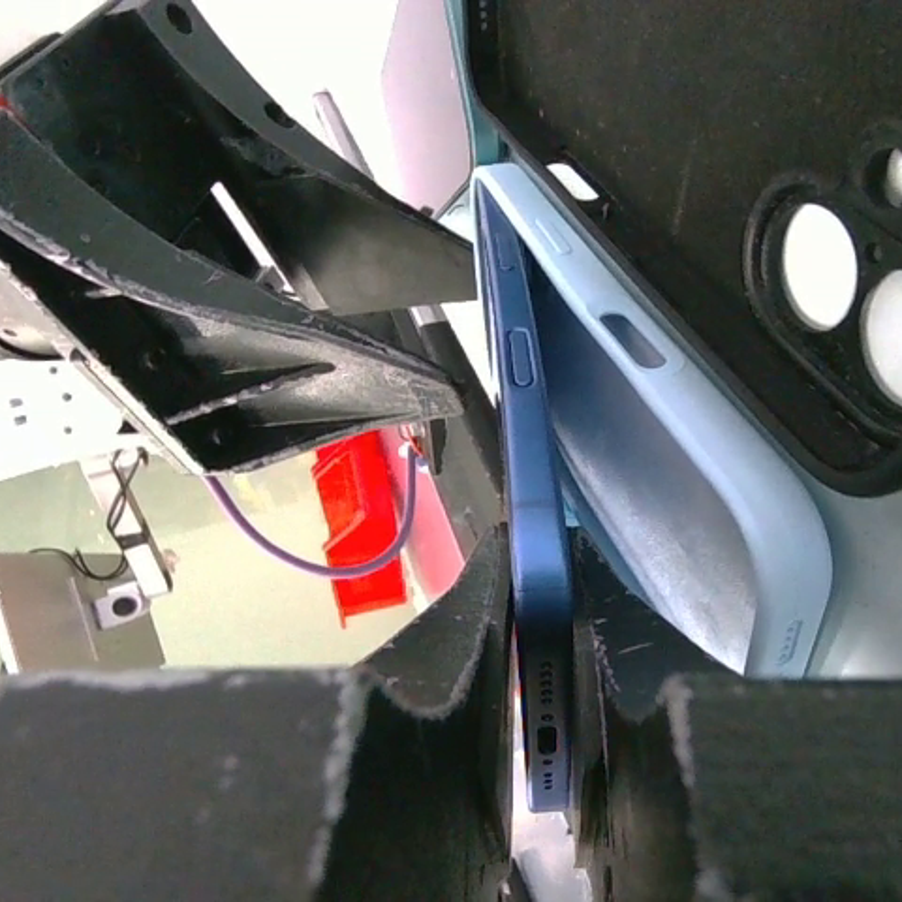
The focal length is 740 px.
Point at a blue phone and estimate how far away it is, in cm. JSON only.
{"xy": [544, 583], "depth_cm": 10.0}
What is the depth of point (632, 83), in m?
0.124
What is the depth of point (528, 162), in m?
0.157
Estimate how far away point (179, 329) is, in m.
0.193
